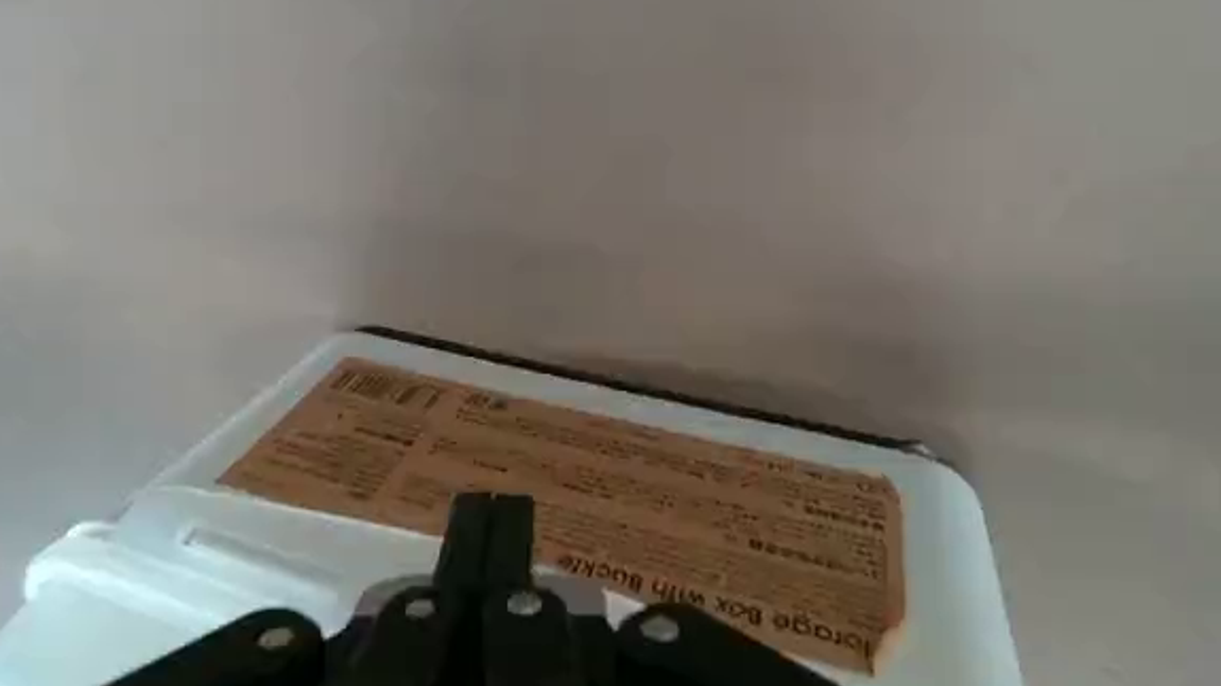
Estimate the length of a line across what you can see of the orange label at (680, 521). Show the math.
True size ≈ 15.3 cm
Endpoints: (287, 414), (903, 583)
Size in the image = √((903 − 287)² + (583 − 414)²) = 639 px
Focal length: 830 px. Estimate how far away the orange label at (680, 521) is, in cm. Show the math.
Depth = focal length × true size ÷ size in the image = 830 × 15.3 ÷ 639 = 19.9 cm
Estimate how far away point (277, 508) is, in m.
0.181
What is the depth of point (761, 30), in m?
0.190
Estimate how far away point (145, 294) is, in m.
0.301
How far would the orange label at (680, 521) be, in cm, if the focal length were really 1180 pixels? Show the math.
Depth = focal length × true size ÷ size in the image = 1180 × 15.3 ÷ 639 = 28.3 cm
